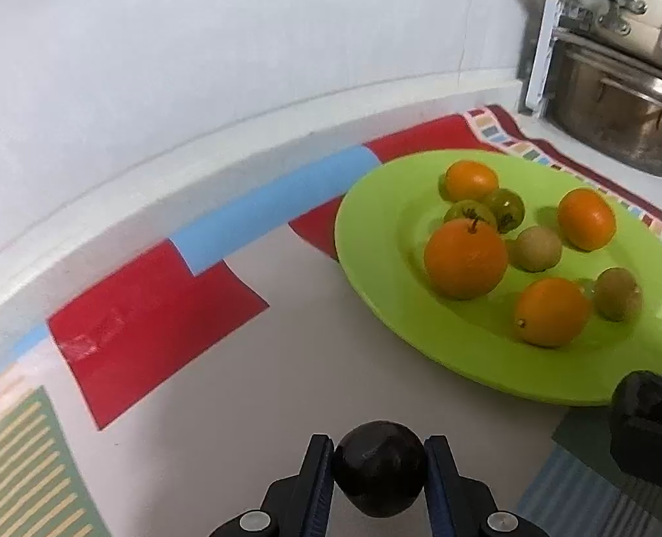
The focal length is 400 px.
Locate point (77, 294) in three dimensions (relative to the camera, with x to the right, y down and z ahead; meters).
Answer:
(-0.143, 0.007, 0.193)

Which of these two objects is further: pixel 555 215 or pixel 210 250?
pixel 555 215

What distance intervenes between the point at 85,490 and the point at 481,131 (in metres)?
0.40

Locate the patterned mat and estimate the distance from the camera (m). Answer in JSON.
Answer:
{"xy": [155, 457], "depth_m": 0.140}

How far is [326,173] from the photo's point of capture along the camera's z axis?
272 millimetres

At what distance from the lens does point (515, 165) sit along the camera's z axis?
0.28m

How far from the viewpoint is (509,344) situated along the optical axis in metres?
0.16

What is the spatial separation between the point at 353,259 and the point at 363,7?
0.20 meters

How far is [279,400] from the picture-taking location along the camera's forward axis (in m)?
0.16

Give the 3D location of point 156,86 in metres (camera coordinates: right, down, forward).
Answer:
(-0.098, -0.104, 0.191)

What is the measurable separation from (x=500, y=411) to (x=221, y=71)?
0.769ft

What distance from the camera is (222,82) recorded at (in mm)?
219

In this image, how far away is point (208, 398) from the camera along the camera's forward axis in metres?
0.16

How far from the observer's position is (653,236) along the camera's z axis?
0.21 meters

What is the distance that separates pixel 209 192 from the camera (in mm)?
233

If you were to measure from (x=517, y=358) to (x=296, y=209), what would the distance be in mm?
161

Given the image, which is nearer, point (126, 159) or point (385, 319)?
point (385, 319)

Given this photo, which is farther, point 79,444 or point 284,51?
point 284,51
